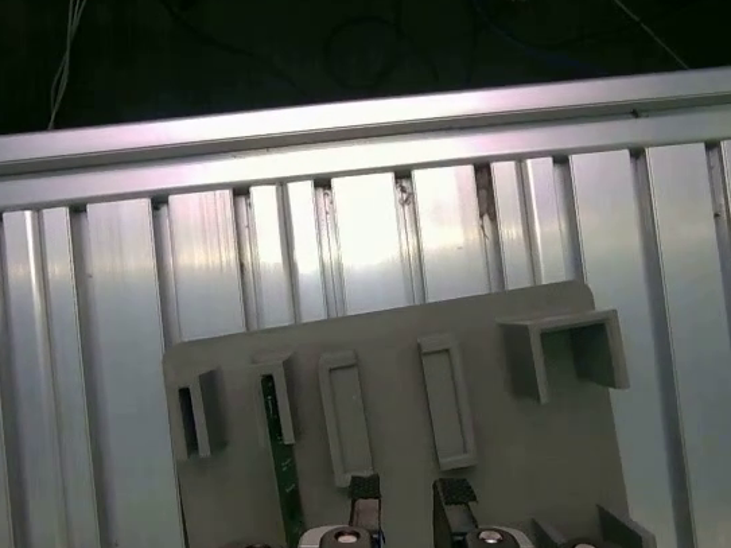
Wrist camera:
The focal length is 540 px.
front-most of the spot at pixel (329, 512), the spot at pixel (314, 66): The spot at pixel (329, 512).
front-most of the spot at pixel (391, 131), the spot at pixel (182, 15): The spot at pixel (391, 131).
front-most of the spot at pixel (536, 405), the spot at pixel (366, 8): The spot at pixel (536, 405).
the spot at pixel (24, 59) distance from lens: 43.6 in.
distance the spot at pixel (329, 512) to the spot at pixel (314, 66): 40.2 in.
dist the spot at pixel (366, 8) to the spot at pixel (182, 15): 15.0 in.
